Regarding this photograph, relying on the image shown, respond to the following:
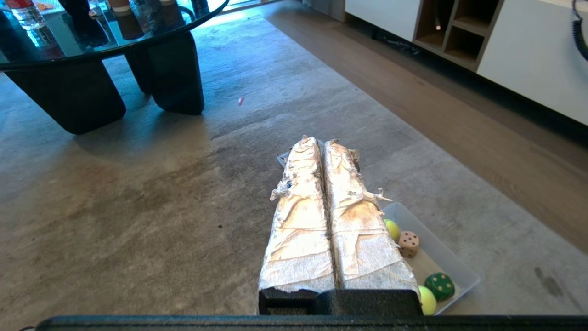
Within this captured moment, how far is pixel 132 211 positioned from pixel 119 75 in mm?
1027

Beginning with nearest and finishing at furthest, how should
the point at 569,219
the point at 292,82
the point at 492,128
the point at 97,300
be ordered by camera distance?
the point at 97,300, the point at 569,219, the point at 492,128, the point at 292,82

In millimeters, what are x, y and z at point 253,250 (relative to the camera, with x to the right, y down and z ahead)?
(-112, 231, 814)

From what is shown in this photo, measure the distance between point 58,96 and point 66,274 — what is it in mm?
696

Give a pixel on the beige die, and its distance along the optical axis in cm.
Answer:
(408, 243), 74.3 cm

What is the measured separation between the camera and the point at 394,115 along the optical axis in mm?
1222

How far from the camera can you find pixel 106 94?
121.3 cm

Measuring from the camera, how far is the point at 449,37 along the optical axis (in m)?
1.276

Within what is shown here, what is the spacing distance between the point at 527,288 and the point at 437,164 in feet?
1.426

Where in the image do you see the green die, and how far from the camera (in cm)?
[439,286], 66.1 cm

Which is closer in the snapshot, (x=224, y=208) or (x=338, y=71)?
(x=224, y=208)

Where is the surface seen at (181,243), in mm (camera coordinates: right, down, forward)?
(-320, 218, 841)

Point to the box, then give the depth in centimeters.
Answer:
(463, 271), 68.5 centimeters

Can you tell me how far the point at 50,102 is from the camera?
110.2 cm

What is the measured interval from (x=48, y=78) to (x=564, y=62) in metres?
1.761

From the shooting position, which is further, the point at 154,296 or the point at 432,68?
the point at 432,68

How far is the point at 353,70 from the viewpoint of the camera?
151.8cm

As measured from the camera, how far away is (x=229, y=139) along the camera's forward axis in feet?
3.806

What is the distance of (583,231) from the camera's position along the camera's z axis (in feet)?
2.639

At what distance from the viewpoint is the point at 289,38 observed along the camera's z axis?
1.856 m
